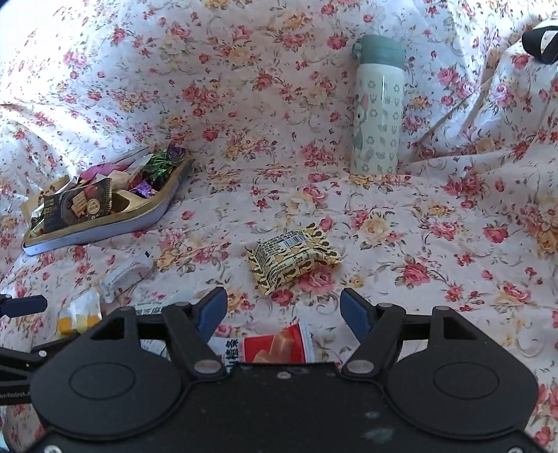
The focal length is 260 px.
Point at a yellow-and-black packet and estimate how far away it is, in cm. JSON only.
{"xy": [293, 258], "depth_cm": 19.3}
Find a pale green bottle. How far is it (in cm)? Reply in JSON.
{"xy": [378, 108], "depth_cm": 27.3}
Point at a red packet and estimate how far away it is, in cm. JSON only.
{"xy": [272, 345], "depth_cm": 14.6}
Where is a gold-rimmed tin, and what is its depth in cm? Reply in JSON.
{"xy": [105, 227], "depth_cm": 24.9}
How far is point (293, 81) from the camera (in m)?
0.32
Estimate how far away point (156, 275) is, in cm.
21.8
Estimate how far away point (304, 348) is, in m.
0.14
